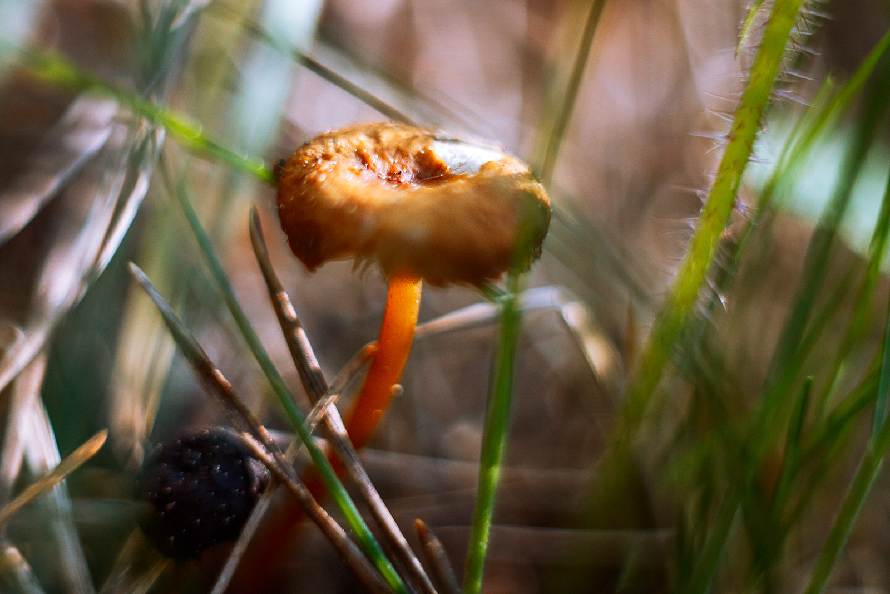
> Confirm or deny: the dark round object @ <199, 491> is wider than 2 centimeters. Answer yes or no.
no
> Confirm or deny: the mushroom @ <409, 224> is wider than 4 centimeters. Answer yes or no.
no
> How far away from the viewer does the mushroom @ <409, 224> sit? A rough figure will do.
6 centimeters
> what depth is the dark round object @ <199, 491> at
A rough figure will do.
7 centimeters
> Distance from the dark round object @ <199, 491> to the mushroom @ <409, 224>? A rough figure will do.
3 centimeters
